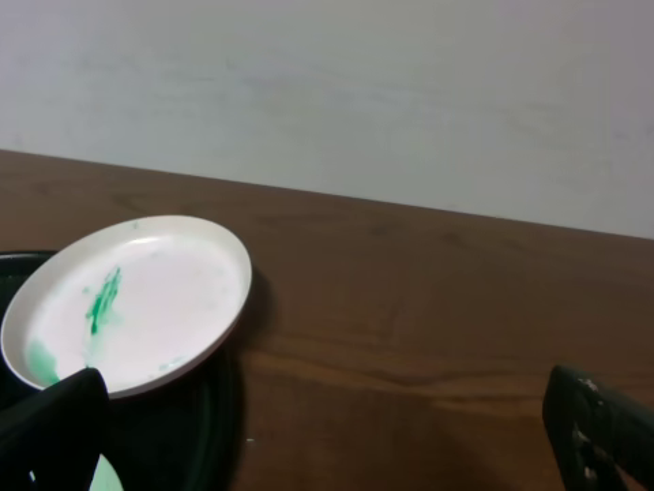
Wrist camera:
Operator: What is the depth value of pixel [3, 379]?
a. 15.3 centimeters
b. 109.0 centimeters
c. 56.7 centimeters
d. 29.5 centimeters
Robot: d. 29.5 centimeters
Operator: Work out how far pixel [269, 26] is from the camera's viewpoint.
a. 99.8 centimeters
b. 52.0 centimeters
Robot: b. 52.0 centimeters
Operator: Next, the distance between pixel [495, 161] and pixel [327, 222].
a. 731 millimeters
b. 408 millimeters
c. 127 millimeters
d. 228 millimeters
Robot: d. 228 millimeters
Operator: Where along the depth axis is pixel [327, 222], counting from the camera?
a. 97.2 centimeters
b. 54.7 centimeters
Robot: b. 54.7 centimeters
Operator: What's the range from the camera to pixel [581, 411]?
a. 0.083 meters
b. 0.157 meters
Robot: a. 0.083 meters
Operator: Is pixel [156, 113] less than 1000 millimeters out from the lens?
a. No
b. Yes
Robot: b. Yes
